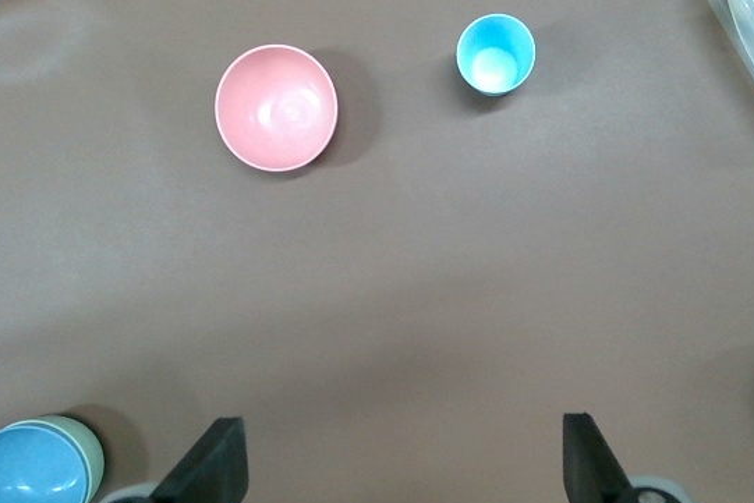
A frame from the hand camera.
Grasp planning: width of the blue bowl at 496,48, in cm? 8.0 centimeters
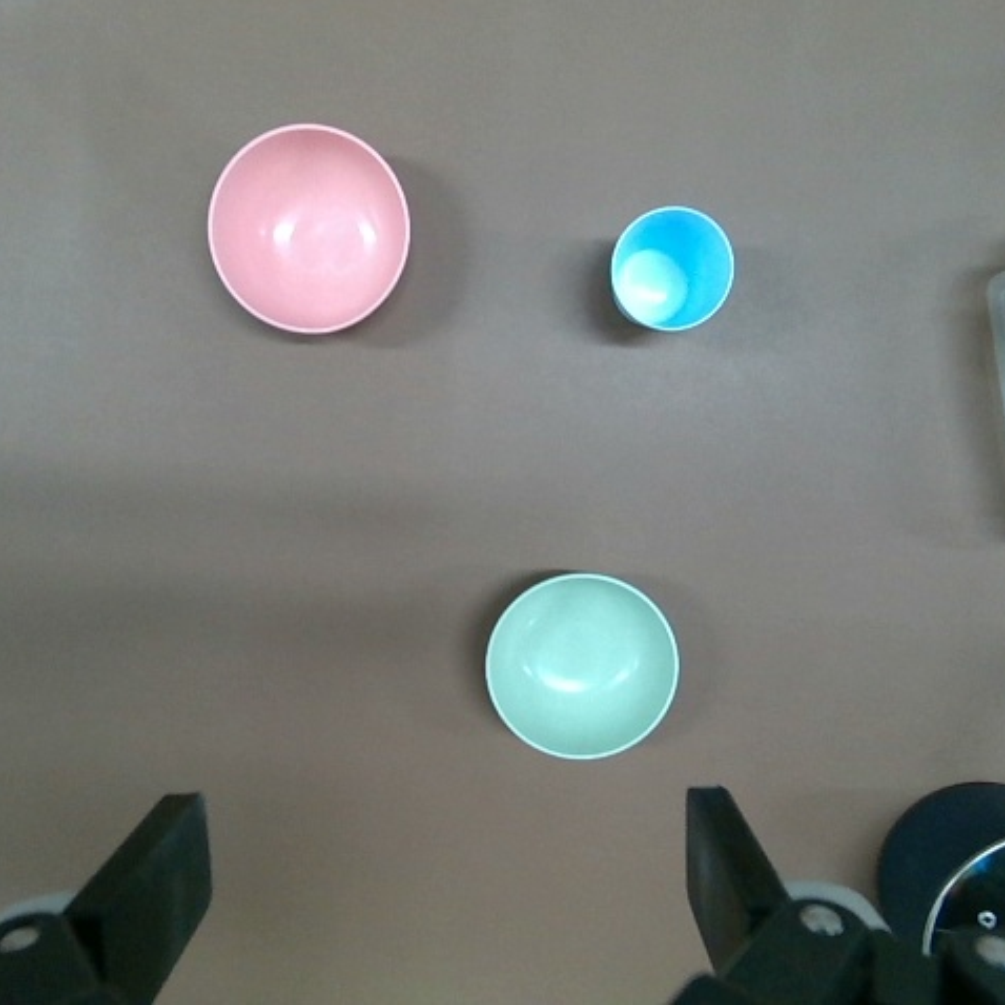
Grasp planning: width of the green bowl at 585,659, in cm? 13.9 centimeters
